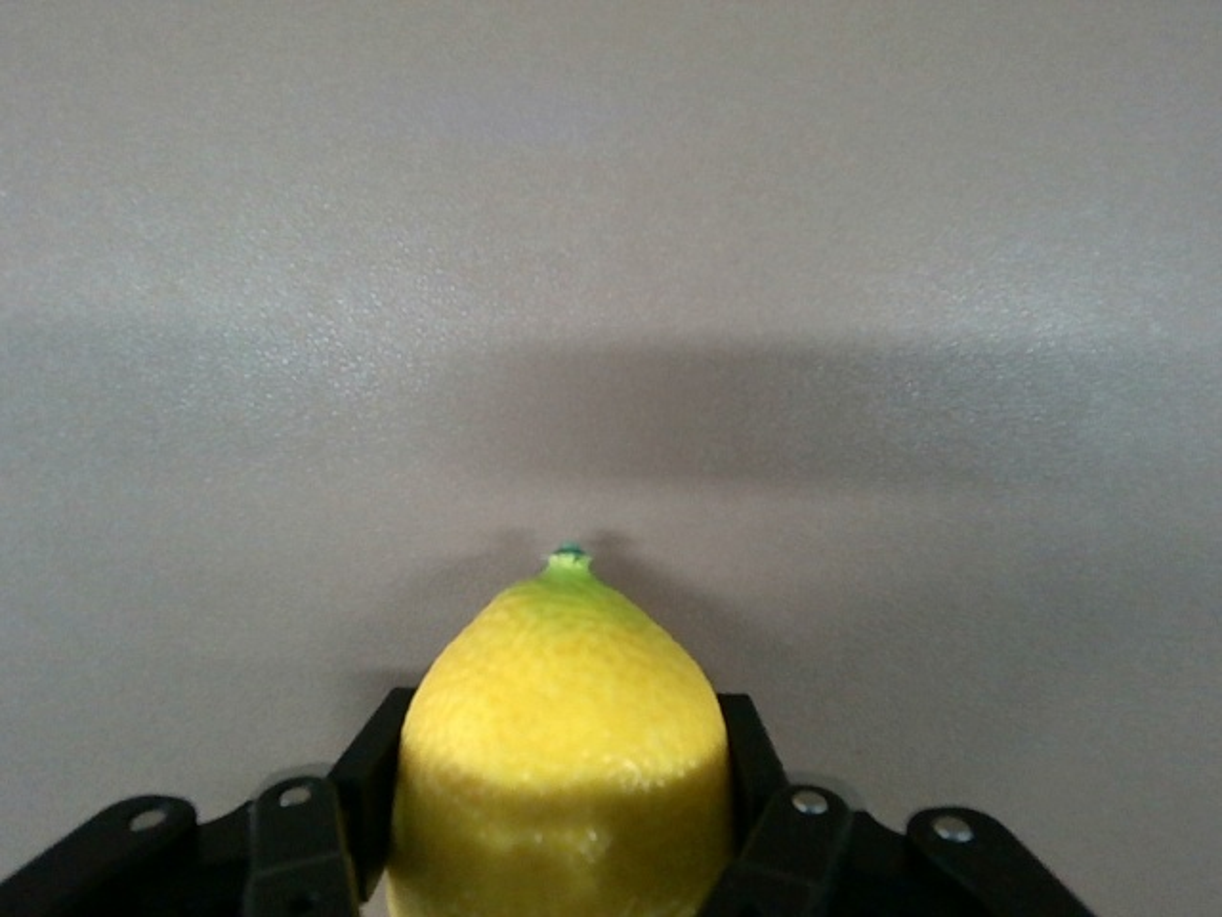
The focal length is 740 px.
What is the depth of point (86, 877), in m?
0.092
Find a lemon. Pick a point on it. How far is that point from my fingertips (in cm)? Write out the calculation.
Where the fingertips would meet: at (570, 746), depth ≈ 16.4 cm
Lemon: at (562, 791), depth ≈ 11.0 cm
Forward = object depth - fingertip depth = 11.0 - 16.4 = -5.4 cm
Right of the fingertips ≈ 0.2 cm
Down from the fingertips ≈ -1.4 cm
Total distance = √(forward² + right² + down²) = √((-5.4)² + 0.2² + (-1.4)²) = 5.6 cm
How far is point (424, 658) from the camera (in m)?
0.163
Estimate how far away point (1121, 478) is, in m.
0.162
